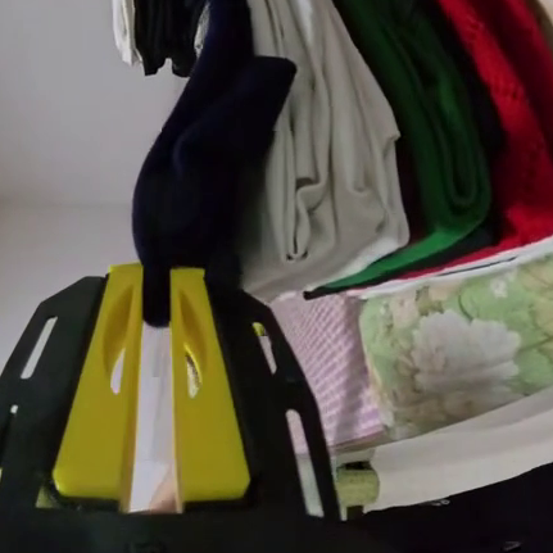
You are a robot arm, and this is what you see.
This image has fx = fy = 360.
Q1. Estimate the real-world distance between pixel x=116, y=77 and pixel x=39, y=449. Reply in plain English.
A1. They're about 2.08 m apart.

Q2. Pixel x=348, y=98 to pixel x=134, y=86, how far? Reply in plain English.
A2. The distance is about 1.97 m.

Q3. I'd like to know how much farther pixel x=57, y=126 is than pixel x=39, y=449 from where the camera is. Reply in plain English.
A3. Pixel x=57, y=126 is 1.81 m farther back.

Q4. Along the viewing direction, how far away is pixel x=116, y=77? Reply in plain English.
A4. Approximately 1.63 m.

Q5. Estimate how far from the lens pixel x=134, y=86 is. Reply in plain English.
A5. I'd say 1.70 m.

